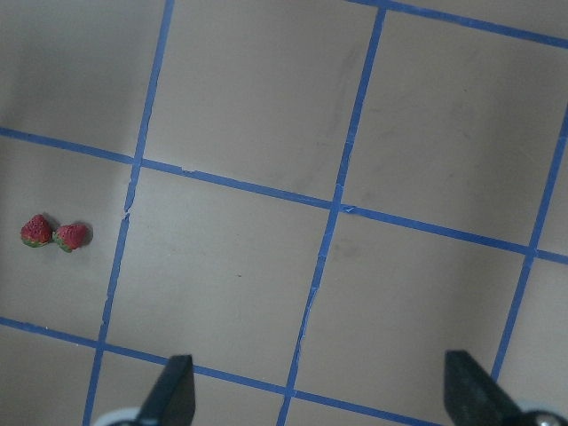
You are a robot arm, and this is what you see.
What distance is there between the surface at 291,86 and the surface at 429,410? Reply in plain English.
The actual distance between the surface at 291,86 and the surface at 429,410 is close to 42.7 centimetres.
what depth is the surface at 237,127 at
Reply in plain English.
The surface at 237,127 appears at a camera distance of 49.1 centimetres.
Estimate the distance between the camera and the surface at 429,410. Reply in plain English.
The distance from the camera to the surface at 429,410 comes out to 50.5 centimetres.
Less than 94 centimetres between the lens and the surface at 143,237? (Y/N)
Y
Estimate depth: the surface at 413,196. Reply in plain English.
The surface at 413,196 has a depth from the camera of 48.8 centimetres.
